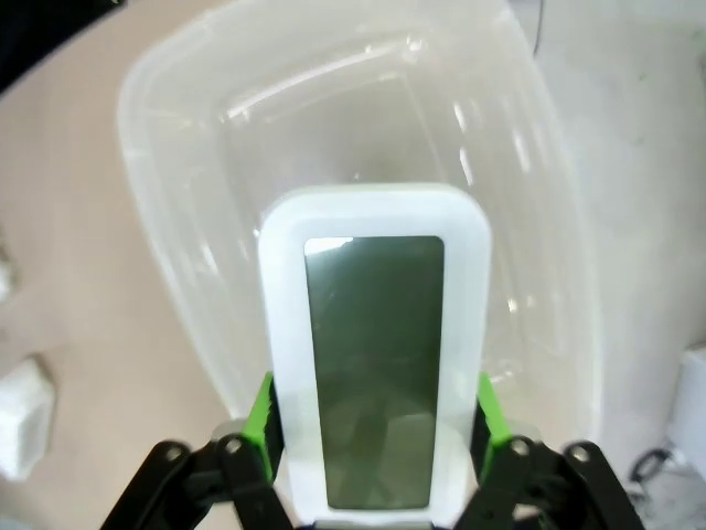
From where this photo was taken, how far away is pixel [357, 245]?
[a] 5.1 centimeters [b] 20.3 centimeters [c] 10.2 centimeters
[c]
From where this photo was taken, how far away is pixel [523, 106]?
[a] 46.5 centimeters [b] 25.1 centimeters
[b]
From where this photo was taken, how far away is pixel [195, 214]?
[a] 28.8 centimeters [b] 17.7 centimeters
[a]
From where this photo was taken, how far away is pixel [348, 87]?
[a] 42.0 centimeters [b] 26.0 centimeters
[b]
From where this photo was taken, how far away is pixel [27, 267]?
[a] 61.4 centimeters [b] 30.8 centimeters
[b]
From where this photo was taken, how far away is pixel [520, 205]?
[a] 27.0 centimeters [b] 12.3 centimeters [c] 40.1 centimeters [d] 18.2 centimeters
[a]
